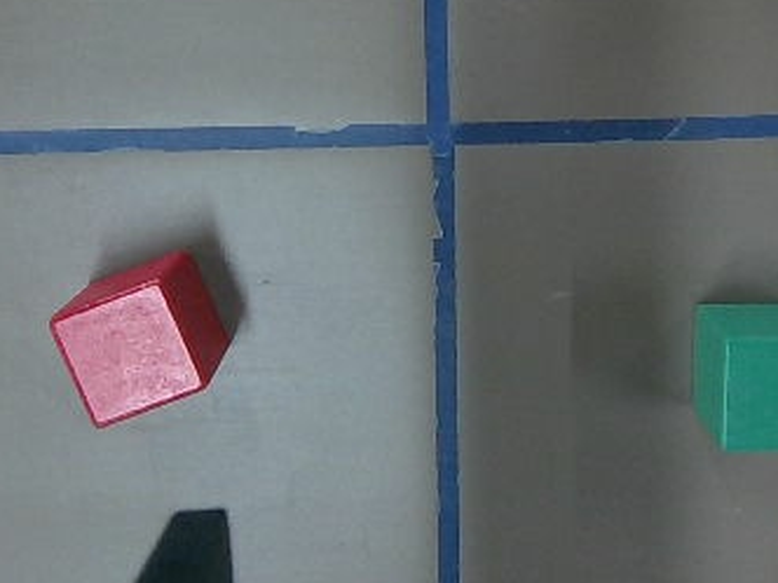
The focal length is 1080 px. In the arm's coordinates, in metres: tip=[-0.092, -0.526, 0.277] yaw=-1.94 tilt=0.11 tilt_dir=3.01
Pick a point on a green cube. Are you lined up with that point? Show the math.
Green cube: at (762, 357)
Going straight down, the gripper lands at: (483, 135)
Gap right in the picture ≈ 0.107 m
Gap up in the picture ≈ -0.082 m
Picture right, in the arm's axes = (cos(yaw), sin(yaw)) = (cos(-1.94), sin(-1.94)) = (-0.361, -0.933)
Picture up, in the arm's axes = (-sin(yaw), cos(yaw)) = (0.933, -0.361)
Move = gap right × picture right + gap up × picture up = 0.107 × (-0.361, -0.933) + (-0.082) × (0.933, -0.361) = (-0.115, -0.070) m
Goal = tip + move = (-0.092, -0.526) + (-0.115, -0.070) = (-0.207, -0.596) m
Length of the move = √((-0.115)² + (-0.070)²) = 0.135 m
Lined up (within 0.02 m)? 0.135 ≥ 0.02, so no
